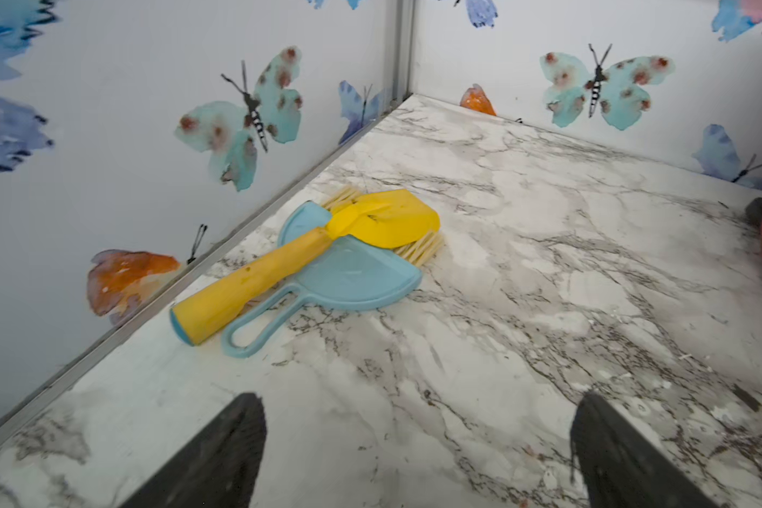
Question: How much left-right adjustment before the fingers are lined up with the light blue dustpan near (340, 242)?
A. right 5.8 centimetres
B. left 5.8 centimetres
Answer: B. left 5.8 centimetres

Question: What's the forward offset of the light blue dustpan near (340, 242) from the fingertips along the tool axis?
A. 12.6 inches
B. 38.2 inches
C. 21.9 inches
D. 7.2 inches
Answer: D. 7.2 inches

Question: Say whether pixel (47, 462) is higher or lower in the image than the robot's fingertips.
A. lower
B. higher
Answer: A. lower

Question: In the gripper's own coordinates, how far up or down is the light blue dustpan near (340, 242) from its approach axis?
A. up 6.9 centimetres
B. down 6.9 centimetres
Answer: B. down 6.9 centimetres

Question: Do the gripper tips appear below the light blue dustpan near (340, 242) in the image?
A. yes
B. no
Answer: A. yes

